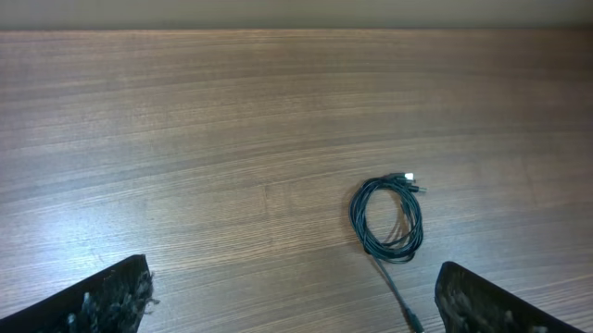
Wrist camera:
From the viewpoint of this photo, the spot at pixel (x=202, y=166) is 17.1 in away.
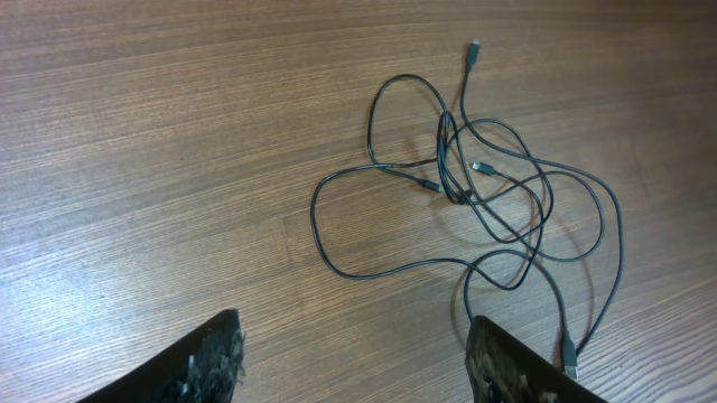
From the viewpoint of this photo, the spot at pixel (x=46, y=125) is 11.9 in away.
